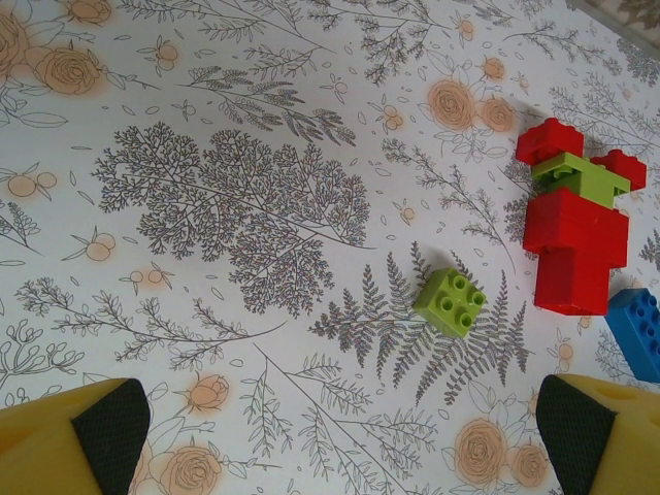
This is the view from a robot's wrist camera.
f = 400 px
If the image is turned a quarter turn clockwise, does the lime-green square brick located at (450,301) end up higher or lower than the green brick located at (585,177)?

higher

To increase the gap between the green brick located at (585,177) and the lime-green square brick located at (450,301) by moving only the green brick located at (585,177), do I sweep it left or right in the image?

right

